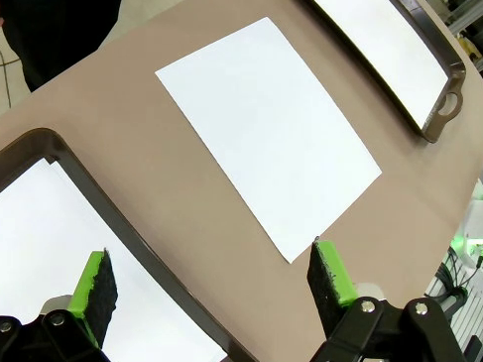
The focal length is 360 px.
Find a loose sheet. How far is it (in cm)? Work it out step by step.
Position in the image: (267, 133)
Edge pixels: (213, 42), (336, 218)
Apparent span = √((336 − 213)² + (218 − 42)²) = 215 px
Physical span ≈ 29.5 cm
Depth = focal length × physical span ÷ apparent span = 360 × 29.5 ÷ 215 = 49.4 cm
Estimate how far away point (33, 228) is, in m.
0.357
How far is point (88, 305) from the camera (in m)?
0.102
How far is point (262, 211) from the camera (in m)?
0.432
